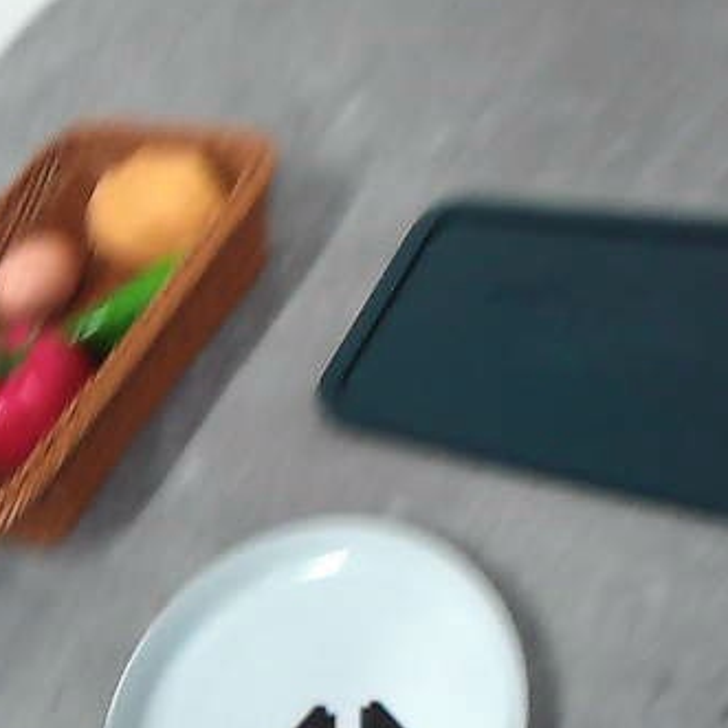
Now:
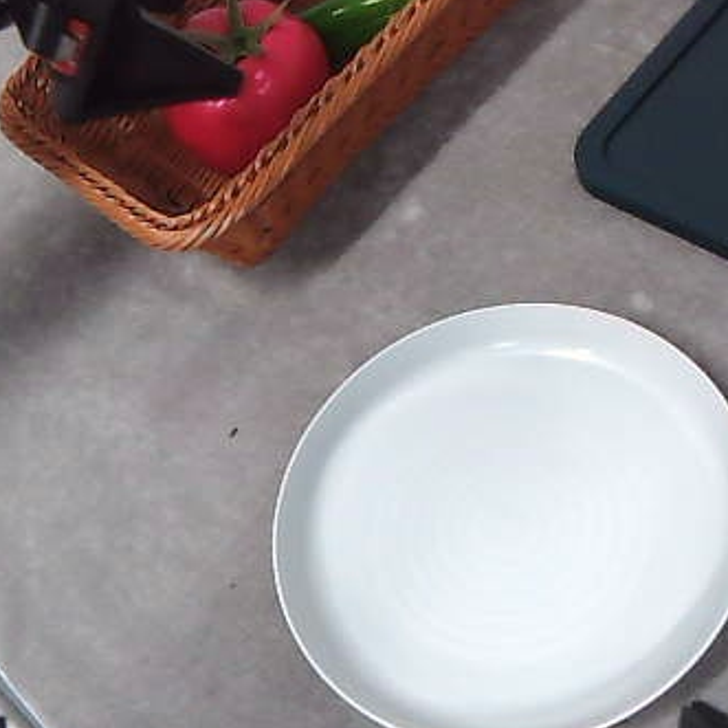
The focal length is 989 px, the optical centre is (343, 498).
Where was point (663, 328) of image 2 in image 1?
[423, 523]
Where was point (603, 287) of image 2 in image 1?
[366, 498]
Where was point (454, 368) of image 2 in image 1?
[249, 597]
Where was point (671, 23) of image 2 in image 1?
[379, 280]
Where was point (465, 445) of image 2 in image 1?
[270, 664]
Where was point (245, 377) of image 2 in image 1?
[62, 646]
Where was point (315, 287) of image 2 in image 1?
[117, 550]
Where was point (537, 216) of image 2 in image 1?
[300, 452]
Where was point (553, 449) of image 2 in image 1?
[347, 651]
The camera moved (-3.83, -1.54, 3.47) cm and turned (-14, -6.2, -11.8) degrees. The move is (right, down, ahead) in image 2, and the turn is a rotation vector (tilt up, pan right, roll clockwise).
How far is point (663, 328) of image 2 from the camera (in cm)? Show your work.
In image 1: (423, 523)
Lens distortion: small
With the camera's turn undone = (423, 523) rotated by (14, 6.2, 11.8) degrees = (553, 306)
Disparity in x = 553 - 663 = -110 px
Pixels from centre = 553 - 343 = 210 px
Depth = (focal length · move right - pixels from centre · move ahead) / disparity = (989 · (-3.83) - 210 · 3.47) / (-110) = (-3787.87 - 728.7) / (-110) = -4516.57 / (-110) = 41.1 cm
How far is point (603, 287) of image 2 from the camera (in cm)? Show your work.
In image 1: (366, 498)
Lens distortion: small
With the camera's turn undone = (366, 498) rotated by (14, 6.2, 11.8) degrees = (501, 268)
Disparity in x = 501 - 603 = -102 px
Pixels from centre = 501 - 343 = 158 px
Depth = (focal length · move right - pixels from centre · move ahead) / disparity = (989 · (-3.83) - 158 · 3.47) / (-102) = (-3787.87 - 548.26) / (-102) = -4336.13 / (-102) = 42.5 cm
